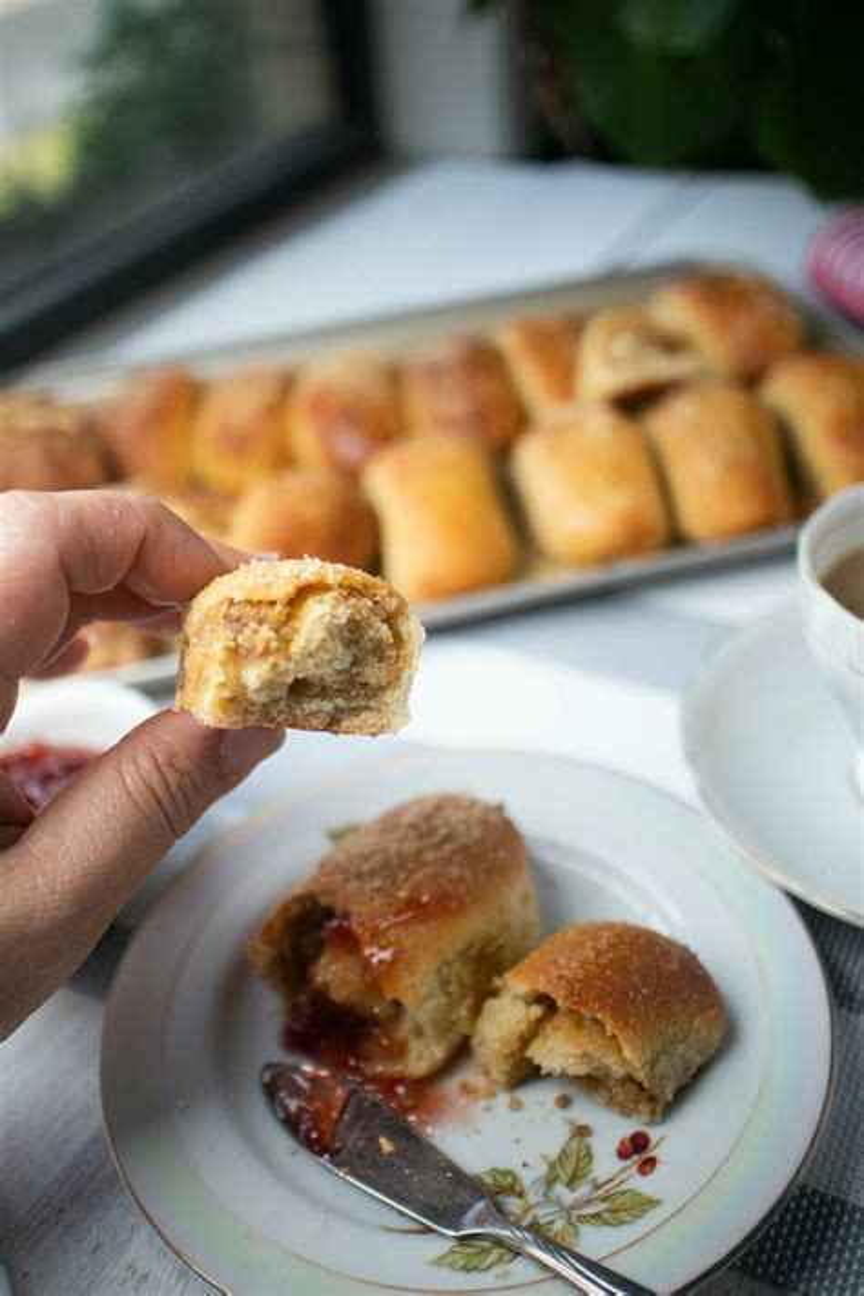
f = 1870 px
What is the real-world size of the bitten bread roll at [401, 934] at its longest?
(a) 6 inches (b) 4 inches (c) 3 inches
c
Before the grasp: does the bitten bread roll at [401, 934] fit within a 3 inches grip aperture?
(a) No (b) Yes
b
